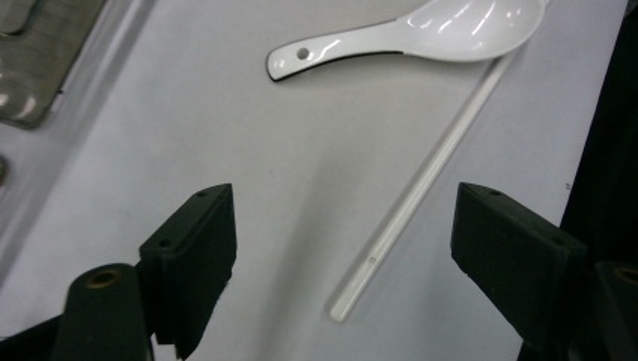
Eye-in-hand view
Camera distance of pixel (401,65)? Round it. Say it as you would aloud.
=> Seventeen centimetres.
How far is pixel (230,295) from me, looking through this camera? Round it. Say it as you would aloud.
=> Sixteen centimetres.
Find the real distance, not the image one, between pixel (190,121) and pixel (396,313). Round it. Say it as you would aloud.
=> Fourteen centimetres.
Say the depth of pixel (334,182). Round it. Say it as you would aloud.
=> Sixteen centimetres.
I want to know how far pixel (190,121) is from the camera. Round it. Say it as you would aloud.
=> Seventeen centimetres.
